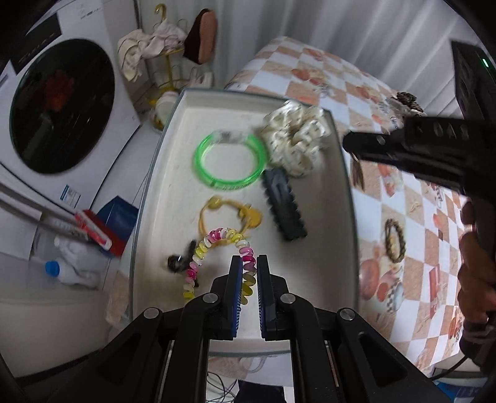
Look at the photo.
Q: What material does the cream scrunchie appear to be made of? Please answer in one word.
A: Fabric
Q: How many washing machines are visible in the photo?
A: There is one washing machine visible.
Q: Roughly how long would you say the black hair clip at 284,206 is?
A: At its longest, the black hair clip at 284,206 measures roughly 82 mm.
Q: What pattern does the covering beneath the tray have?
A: The covering has a checkered pattern with printed fruit-like motifs.
